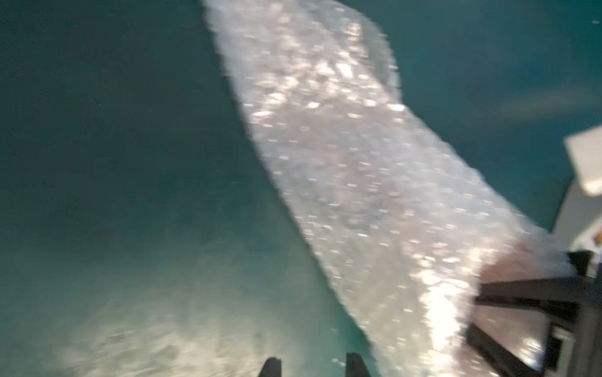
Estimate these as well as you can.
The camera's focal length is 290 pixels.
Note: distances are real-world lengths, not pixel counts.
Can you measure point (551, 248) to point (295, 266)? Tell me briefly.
Straight-line distance, point (551, 248) to point (295, 266): 0.150 m.

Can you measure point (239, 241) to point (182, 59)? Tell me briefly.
Straight-line distance, point (239, 241) to point (182, 59): 0.095 m.

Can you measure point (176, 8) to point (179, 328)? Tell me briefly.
Straight-line distance, point (176, 8) to point (179, 328): 0.154 m.

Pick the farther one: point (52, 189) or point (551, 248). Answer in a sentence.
Comparing point (551, 248) and point (52, 189), the more distant object is point (551, 248).

